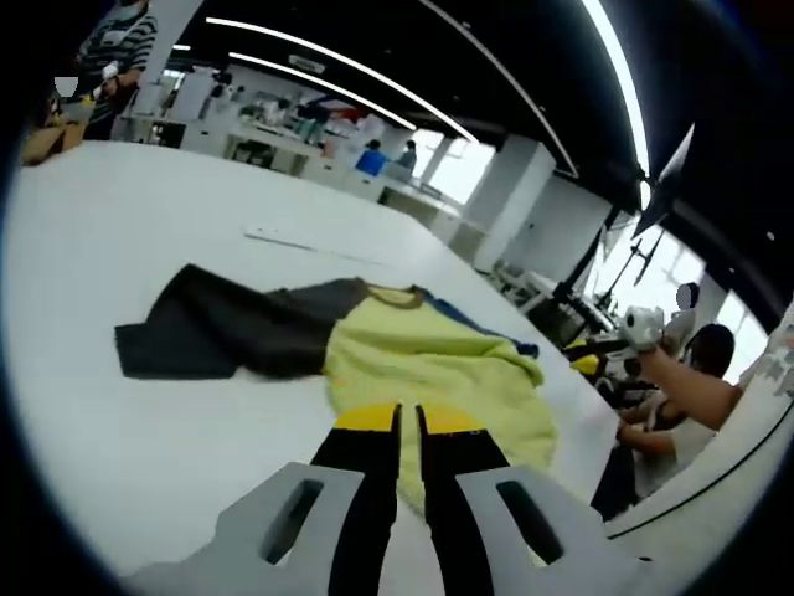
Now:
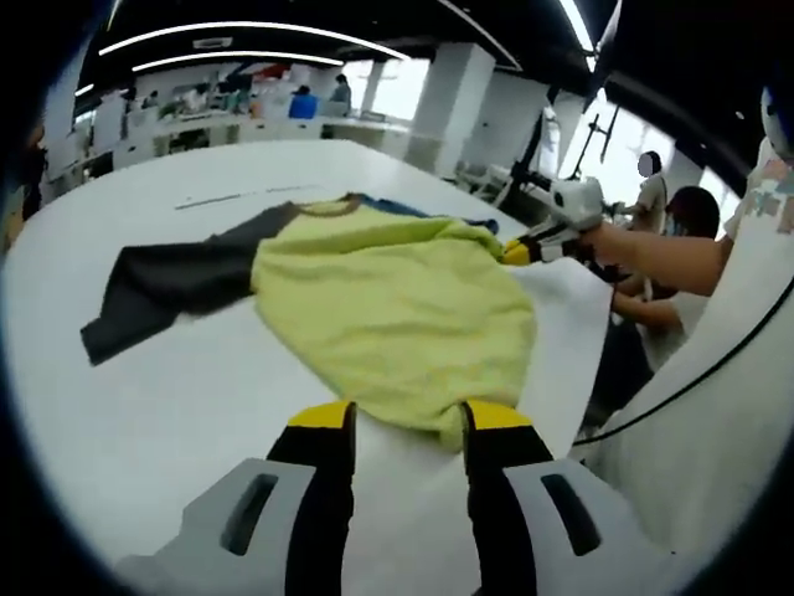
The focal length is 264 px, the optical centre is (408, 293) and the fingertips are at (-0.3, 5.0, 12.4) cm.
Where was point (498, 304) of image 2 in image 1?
[529, 430]
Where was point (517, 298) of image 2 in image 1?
[546, 427]
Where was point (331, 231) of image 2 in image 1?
[399, 328]
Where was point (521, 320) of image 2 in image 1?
[544, 447]
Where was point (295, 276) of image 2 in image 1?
[364, 368]
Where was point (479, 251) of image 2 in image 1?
[524, 380]
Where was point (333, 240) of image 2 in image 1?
[399, 338]
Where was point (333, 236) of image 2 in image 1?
[400, 334]
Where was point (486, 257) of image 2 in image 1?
[529, 387]
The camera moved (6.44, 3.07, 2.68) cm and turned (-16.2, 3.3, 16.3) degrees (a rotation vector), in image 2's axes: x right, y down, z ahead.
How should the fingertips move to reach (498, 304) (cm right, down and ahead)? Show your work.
Same point in image 1: (529, 430)
Lens distortion: too large to triangulate
Depth: about 28.8 cm
Right of the camera: about 10.2 cm
Down from the camera: about 1.3 cm
From the fingertips = (right, down, depth) - fingertips = (10.2, 1.3, 28.8) - (-0.3, 5.0, 12.4) = (10.5, -3.7, 16.4) cm
If I closed now, would that point be between the fingertips? no
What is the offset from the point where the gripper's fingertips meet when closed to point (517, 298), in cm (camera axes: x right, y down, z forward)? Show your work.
Same point in image 1: (546, 427)
Lens distortion: too large to triangulate
Depth: about 28.3 cm
Right of the camera: about 12.5 cm
Down from the camera: about 0.6 cm
From the fingertips = (right, down, depth) - fingertips = (12.5, 0.6, 28.3) - (-0.3, 5.0, 12.4) = (12.8, -4.4, 15.9) cm
If I closed now, would that point be between the fingertips? no
